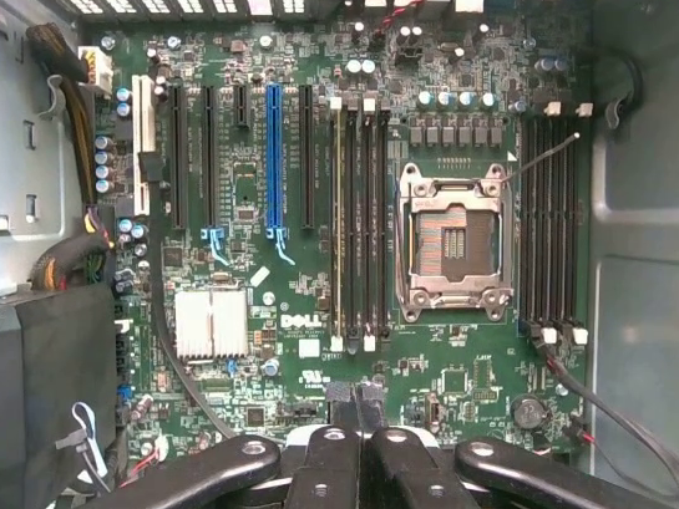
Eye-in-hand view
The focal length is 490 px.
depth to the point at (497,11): 0.32 m
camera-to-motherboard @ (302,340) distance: 0.32 m
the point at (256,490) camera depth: 0.09 m
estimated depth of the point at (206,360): 0.32 m
